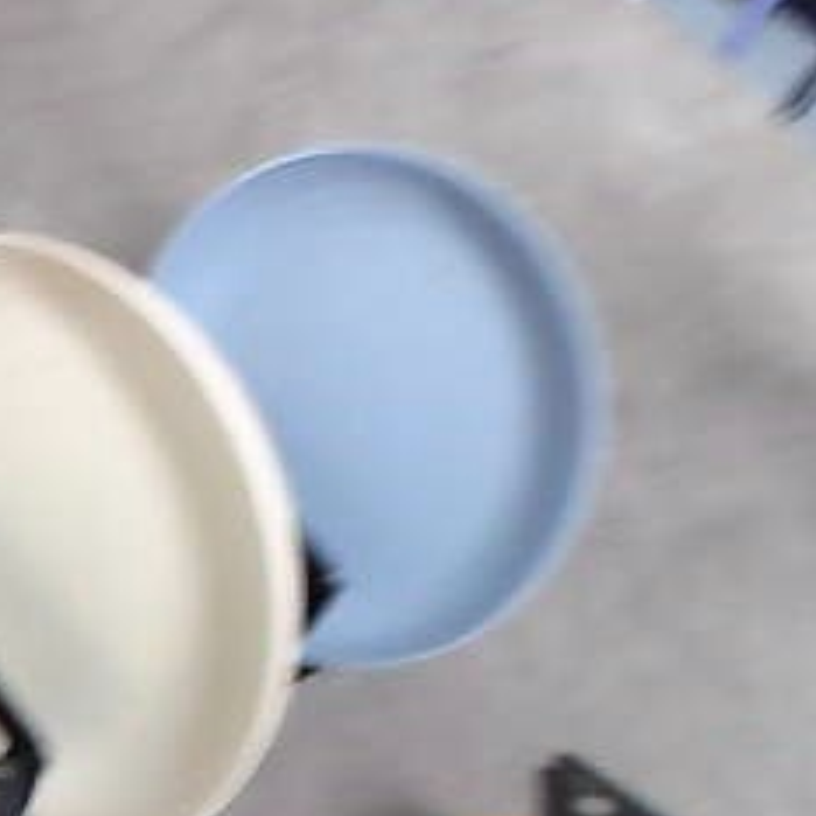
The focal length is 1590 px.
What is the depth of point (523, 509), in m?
0.572
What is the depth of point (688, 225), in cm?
90.2
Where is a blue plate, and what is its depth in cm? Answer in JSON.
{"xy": [404, 323], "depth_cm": 60.8}
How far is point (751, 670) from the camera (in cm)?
72.1
